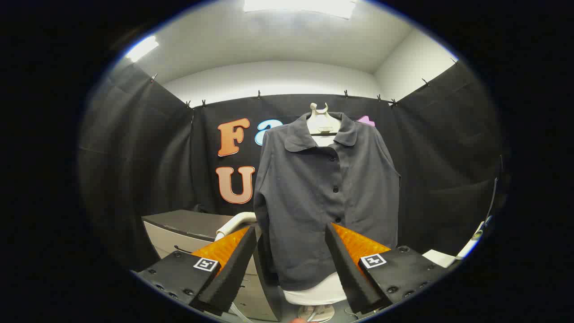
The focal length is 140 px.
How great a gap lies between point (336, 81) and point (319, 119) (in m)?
1.497

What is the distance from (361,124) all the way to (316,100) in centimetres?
86.4

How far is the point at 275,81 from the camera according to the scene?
138.4 centimetres

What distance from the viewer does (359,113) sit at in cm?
118.5

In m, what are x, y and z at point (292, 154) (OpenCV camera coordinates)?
(0.004, -0.029, 0.423)

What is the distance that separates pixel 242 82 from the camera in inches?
52.69

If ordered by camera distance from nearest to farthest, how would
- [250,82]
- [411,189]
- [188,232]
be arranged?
[188,232], [411,189], [250,82]

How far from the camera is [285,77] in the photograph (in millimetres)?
1410

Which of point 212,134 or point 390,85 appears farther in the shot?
point 390,85

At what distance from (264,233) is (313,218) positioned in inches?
6.94

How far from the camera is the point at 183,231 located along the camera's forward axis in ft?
1.105

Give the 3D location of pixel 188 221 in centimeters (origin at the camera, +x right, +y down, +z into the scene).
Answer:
(-46.4, 30.1, 47.0)

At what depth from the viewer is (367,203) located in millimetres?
375

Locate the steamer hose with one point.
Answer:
[233,223]

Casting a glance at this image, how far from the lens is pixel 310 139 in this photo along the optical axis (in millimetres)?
420

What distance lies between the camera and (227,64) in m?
1.384

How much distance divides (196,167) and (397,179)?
1324 mm

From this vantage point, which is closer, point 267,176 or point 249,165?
point 267,176
